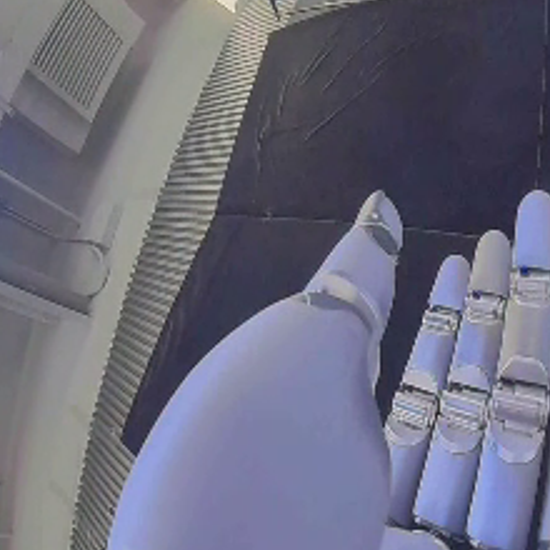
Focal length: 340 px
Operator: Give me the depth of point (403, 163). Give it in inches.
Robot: 31.0 in
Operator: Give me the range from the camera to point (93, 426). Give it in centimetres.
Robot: 144.4 cm
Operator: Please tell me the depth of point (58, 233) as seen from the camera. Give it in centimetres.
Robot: 196.0 cm
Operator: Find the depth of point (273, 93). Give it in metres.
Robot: 1.240 m
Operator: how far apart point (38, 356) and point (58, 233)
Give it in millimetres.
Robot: 655 mm
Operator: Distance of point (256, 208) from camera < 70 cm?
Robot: no
